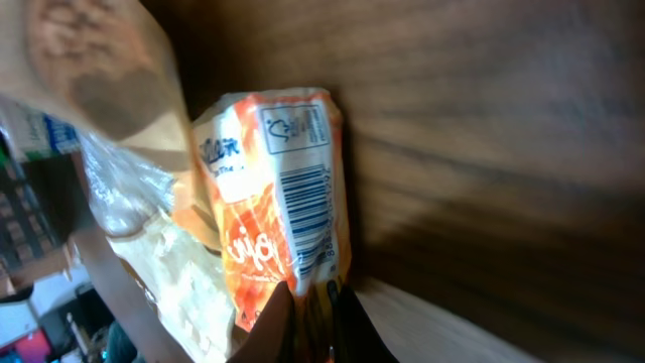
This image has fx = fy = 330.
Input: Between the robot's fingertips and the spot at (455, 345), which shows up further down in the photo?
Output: the spot at (455, 345)
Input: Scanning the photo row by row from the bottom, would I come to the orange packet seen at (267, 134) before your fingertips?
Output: no
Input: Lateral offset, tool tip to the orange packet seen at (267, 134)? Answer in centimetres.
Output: 1.2 cm left
